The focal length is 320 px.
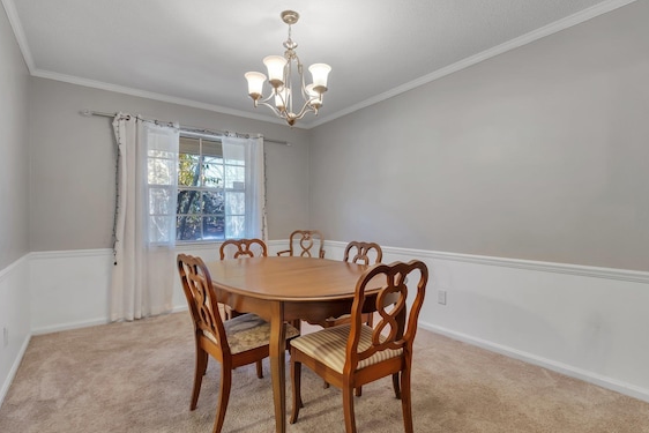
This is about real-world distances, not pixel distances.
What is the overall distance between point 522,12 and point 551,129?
80 centimetres

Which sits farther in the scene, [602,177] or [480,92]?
[480,92]

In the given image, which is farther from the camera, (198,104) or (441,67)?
(198,104)

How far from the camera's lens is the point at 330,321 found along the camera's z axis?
241 centimetres

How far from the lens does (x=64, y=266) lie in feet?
10.3

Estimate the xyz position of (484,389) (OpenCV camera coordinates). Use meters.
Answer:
(1.01, 1.09, 2.01)

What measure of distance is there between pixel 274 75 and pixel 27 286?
286cm

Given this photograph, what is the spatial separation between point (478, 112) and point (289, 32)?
5.36ft

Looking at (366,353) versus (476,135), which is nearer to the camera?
(366,353)

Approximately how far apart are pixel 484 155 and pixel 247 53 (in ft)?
6.87

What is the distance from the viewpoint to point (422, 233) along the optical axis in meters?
3.11

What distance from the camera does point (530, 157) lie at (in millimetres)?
2350

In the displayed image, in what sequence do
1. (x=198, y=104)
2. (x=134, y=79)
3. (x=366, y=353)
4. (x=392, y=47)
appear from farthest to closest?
(x=198, y=104) → (x=134, y=79) → (x=392, y=47) → (x=366, y=353)

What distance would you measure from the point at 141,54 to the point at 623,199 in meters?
3.62

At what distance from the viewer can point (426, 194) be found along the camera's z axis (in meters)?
3.06

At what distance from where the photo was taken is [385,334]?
109 inches

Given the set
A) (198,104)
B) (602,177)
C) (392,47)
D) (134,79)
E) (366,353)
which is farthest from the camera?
(198,104)

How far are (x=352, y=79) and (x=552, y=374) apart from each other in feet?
9.50

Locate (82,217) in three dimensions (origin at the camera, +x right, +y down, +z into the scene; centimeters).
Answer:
(-235, 1, 322)

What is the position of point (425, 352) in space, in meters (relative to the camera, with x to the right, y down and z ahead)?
(0.81, 1.09, 2.56)

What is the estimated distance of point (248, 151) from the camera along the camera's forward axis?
4.13 metres

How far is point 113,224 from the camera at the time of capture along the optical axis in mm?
3333

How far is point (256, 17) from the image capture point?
215 centimetres
